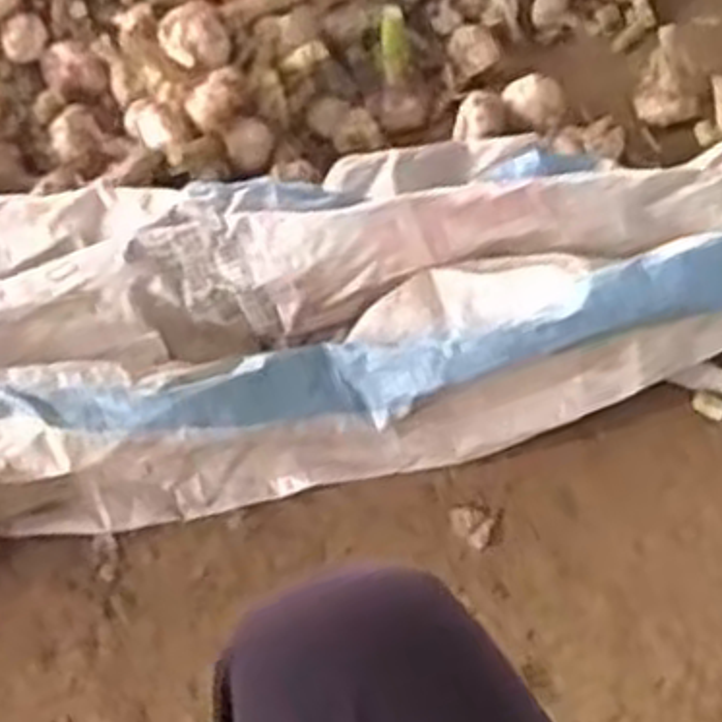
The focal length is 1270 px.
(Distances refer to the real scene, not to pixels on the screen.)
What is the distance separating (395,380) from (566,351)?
13.1 centimetres

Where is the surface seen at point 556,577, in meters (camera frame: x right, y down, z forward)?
(0.146, 0.162, 0.936)

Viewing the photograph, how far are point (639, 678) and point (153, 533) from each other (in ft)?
1.27

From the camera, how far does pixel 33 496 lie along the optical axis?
0.98 meters

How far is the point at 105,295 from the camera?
3.214 ft

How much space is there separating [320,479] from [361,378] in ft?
0.33

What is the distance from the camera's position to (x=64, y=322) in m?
1.02

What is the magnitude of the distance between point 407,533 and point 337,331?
0.18 metres

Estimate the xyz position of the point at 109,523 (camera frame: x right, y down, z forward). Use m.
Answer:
(-0.197, 0.128, 0.993)

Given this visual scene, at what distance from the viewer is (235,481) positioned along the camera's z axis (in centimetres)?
101.4

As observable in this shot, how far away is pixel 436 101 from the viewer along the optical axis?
1.35m

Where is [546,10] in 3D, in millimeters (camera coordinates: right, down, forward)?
(204, -376, 1462)

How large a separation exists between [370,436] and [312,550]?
9.9 cm

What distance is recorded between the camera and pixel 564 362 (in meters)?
0.98

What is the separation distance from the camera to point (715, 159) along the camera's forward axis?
1102mm

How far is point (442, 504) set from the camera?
99.7cm

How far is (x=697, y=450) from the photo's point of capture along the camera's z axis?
100.1 cm

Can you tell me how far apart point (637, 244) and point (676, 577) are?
0.28 m
